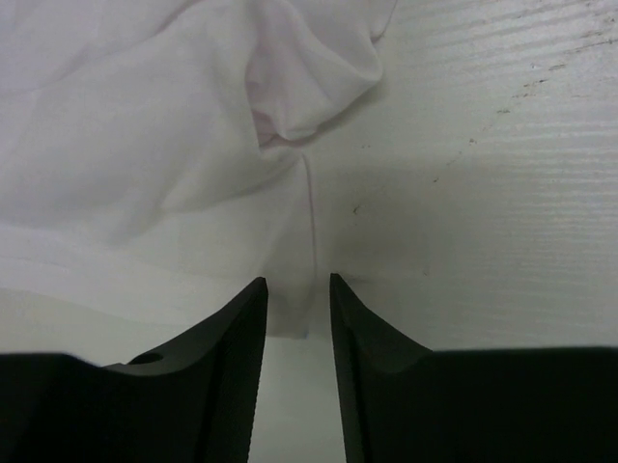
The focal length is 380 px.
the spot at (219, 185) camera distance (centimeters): 16
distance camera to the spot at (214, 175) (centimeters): 15
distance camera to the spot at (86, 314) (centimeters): 22
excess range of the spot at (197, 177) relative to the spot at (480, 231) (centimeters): 3
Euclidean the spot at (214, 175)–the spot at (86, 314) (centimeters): 13
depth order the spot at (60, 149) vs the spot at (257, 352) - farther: spot at (60, 149)
